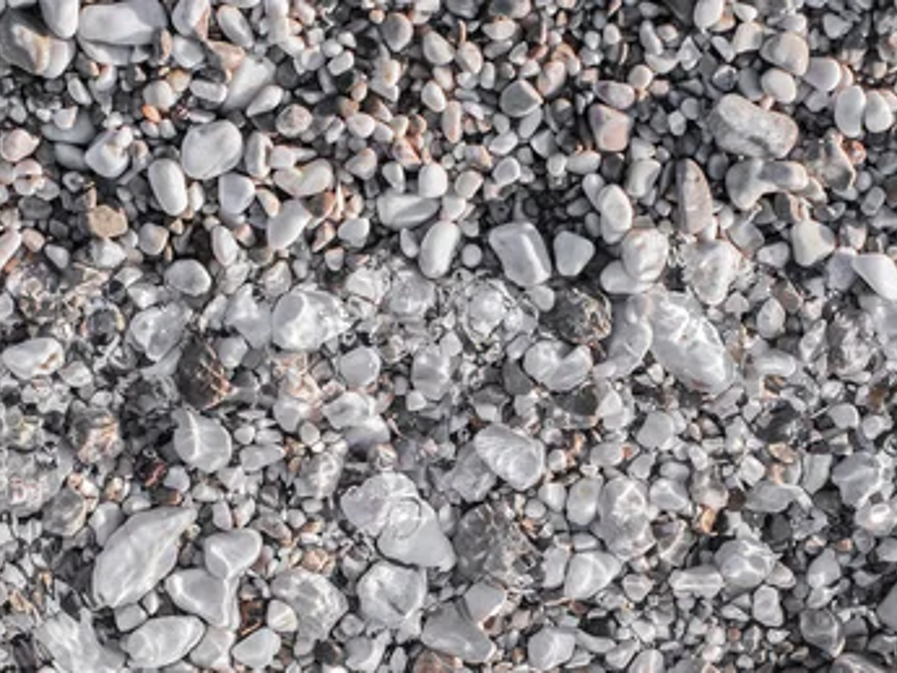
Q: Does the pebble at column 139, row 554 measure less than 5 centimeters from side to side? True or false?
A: True.
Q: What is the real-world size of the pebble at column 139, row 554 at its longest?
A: About 5.4 centimeters.
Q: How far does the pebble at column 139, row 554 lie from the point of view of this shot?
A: About 111.2 centimeters.
